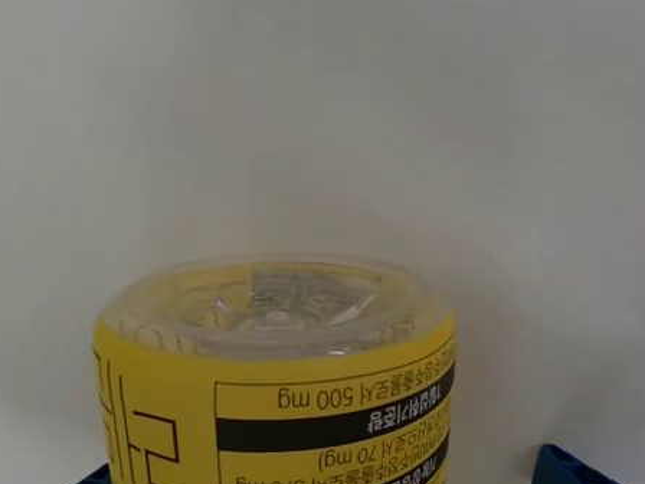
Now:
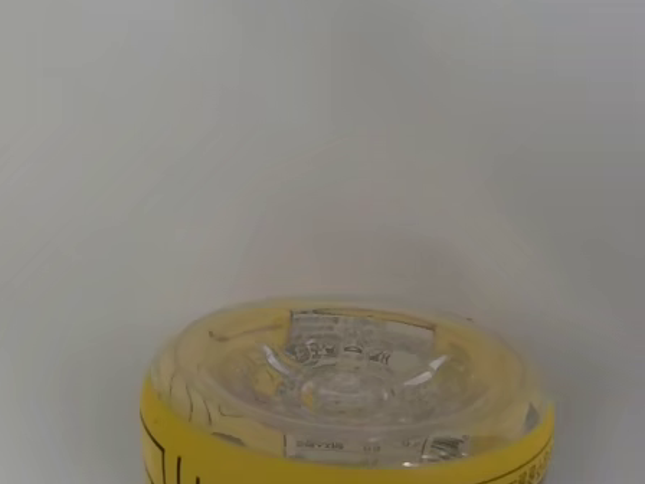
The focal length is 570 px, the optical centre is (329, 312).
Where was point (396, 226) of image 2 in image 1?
[316, 186]
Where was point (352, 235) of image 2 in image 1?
[273, 200]
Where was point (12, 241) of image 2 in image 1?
out of view
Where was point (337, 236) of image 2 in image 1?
[260, 204]
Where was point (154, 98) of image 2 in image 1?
[58, 86]
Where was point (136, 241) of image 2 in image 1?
[66, 233]
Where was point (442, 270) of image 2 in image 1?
[368, 224]
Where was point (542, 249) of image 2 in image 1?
[464, 191]
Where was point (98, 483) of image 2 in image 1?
[74, 472]
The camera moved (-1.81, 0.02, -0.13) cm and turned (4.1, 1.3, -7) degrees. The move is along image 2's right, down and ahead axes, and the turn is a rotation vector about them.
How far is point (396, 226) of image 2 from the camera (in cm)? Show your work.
Same point in image 1: (316, 186)
Lens distortion: small
Without the rotation = (316, 186) rotated by (-4.1, -1.3, 7) degrees = (316, 227)
Shift in x = 316 − 396 = -80 px
Pixels from centre = 316 − 329 = -13 px
Depth = (focal length × move right − pixels from centre × move ahead) / shift = (570 × (-1.81) − (-13) × (-0.13)) / (-80) = (-1031.7 − 1.69) / (-80) = -1033.39 / (-80) = 12.9 cm
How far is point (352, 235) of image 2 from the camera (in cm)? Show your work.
Same point in image 1: (273, 200)
Lens distortion: small
Without the rotation = (273, 200) rotated by (-4.1, -1.3, 7) degrees = (272, 235)
Shift in x = 272 − 352 = -80 px
Pixels from centre = 272 − 329 = -57 px
Depth = (focal length × move right − pixels from centre × move ahead) / shift = (570 × (-1.81) − (-57) × (-0.13)) / (-80) = (-1031.7 − 7.41) / (-80) = -1039.11 / (-80) = 13.0 cm
